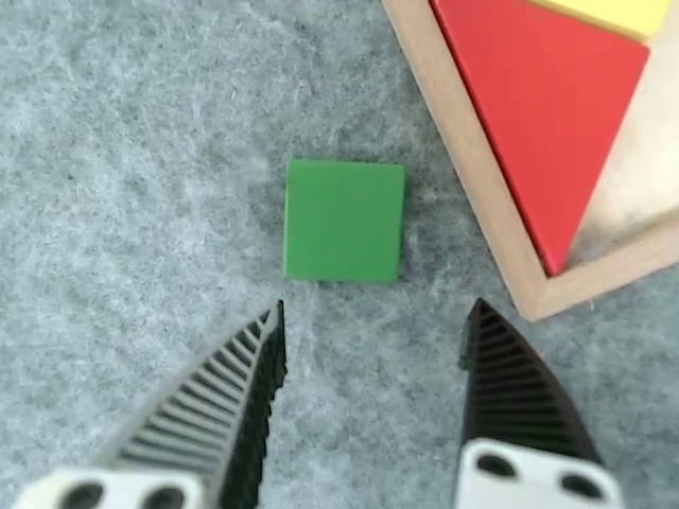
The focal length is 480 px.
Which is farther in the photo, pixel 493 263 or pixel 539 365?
pixel 493 263

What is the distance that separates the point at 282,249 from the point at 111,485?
8.1 cm

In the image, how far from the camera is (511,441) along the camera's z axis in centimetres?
8.2

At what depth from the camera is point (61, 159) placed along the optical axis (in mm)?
141

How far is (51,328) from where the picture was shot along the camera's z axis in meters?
0.148

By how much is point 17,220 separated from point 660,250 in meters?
0.184

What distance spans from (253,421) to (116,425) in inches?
3.21

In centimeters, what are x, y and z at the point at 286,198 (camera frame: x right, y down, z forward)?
(-1.2, -1.5, 13.2)

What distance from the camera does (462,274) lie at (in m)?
0.142

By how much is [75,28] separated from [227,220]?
2.70 inches

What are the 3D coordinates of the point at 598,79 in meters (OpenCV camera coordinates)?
(0.069, -0.045, 0.125)

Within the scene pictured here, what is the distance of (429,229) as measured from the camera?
14.1 cm

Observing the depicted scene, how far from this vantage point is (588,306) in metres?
0.141

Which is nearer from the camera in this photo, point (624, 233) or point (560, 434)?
point (560, 434)

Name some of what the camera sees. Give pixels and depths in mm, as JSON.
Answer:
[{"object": "green square", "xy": [345, 222], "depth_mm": 132}]

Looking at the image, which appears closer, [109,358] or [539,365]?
[539,365]

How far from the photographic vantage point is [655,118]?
0.132 metres

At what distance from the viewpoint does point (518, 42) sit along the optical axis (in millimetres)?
126
